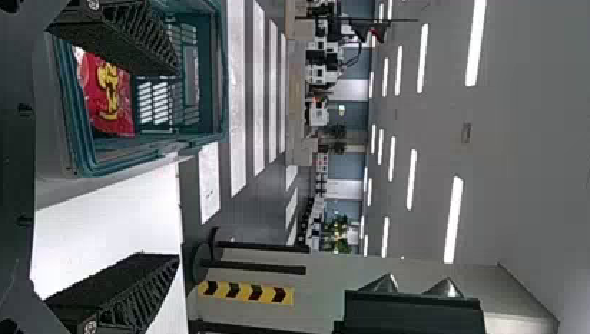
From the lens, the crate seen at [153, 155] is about 31.3 cm away.
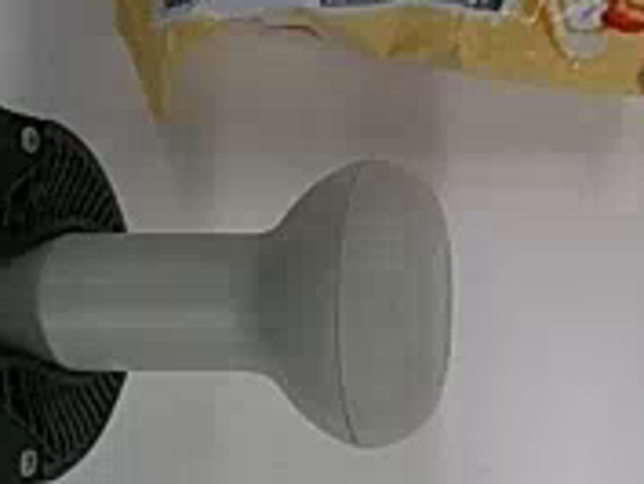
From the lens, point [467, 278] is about 31.7 cm away.
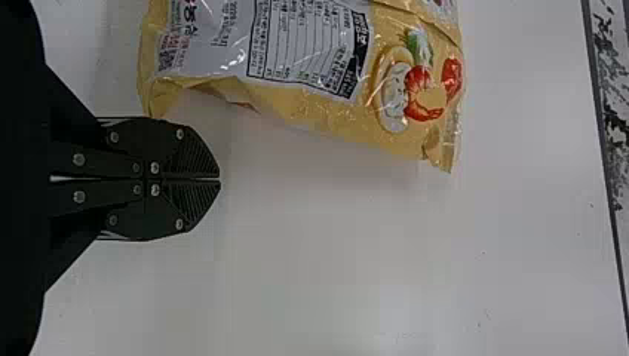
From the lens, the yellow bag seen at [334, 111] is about 19.3 cm away.
